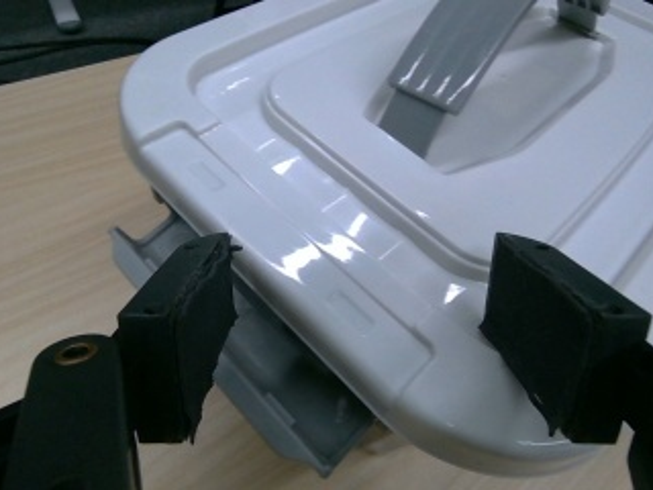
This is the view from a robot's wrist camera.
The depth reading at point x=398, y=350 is 9 cm.
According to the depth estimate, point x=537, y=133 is 18 cm from the camera.
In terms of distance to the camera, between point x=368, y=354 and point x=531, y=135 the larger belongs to point x=531, y=135.
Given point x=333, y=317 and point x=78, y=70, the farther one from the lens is point x=78, y=70.
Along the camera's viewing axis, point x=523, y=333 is 9 cm out.
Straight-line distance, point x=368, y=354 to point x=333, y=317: 1 cm.
